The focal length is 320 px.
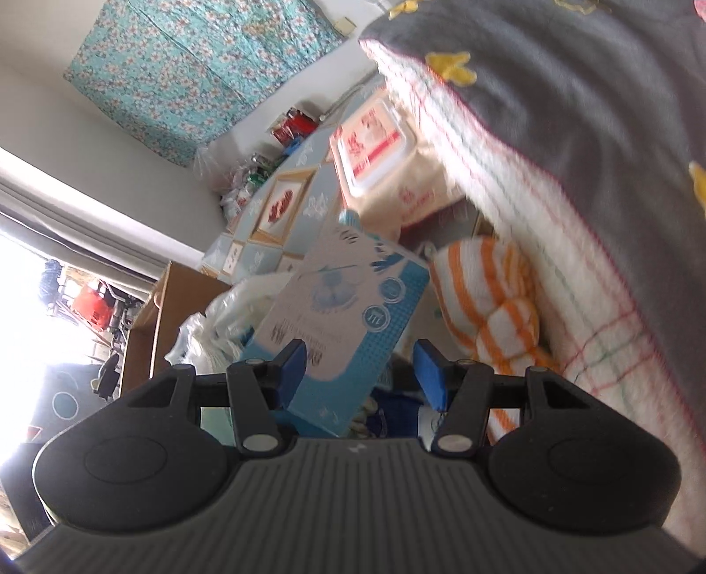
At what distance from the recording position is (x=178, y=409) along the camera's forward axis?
0.205 ft

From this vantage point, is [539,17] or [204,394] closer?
[204,394]

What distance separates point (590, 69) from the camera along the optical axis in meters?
0.16

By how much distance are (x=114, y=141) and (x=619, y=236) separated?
226.5 cm

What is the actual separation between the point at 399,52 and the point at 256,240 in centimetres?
37.5

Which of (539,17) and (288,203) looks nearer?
(539,17)

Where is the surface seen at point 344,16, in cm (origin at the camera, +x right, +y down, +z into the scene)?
(-6.7, -127.1, 130.8)

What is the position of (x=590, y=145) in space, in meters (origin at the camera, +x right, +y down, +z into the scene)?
(0.131, -0.070, 0.143)

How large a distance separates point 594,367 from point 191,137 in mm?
2152

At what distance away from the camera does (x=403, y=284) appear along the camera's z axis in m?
0.16

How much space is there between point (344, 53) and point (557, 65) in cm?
167.0

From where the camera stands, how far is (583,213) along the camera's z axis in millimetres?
132

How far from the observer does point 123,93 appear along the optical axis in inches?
54.50

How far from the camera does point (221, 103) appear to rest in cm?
162.1

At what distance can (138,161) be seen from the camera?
1.62 meters

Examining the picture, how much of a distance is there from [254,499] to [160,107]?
212.7 cm

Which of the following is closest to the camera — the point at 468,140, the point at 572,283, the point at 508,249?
the point at 572,283

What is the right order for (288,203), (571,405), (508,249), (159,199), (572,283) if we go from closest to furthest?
(571,405), (572,283), (508,249), (288,203), (159,199)

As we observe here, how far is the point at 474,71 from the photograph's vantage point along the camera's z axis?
0.702ft

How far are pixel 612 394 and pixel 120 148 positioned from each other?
7.427ft

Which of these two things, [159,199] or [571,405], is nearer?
[571,405]

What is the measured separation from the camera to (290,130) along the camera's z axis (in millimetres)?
1794

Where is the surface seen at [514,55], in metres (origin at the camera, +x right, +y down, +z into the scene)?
(0.125, -0.170, 0.201)
